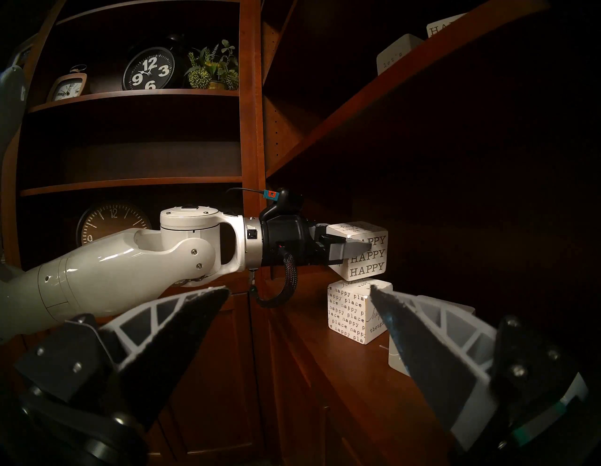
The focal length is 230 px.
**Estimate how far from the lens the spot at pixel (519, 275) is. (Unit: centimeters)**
28.4

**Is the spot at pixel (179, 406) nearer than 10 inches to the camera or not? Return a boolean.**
False

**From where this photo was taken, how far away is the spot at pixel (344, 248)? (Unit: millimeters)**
311

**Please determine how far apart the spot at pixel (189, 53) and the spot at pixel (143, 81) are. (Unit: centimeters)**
19.1

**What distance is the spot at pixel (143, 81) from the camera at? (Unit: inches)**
26.7

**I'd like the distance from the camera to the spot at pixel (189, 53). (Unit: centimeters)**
70.1

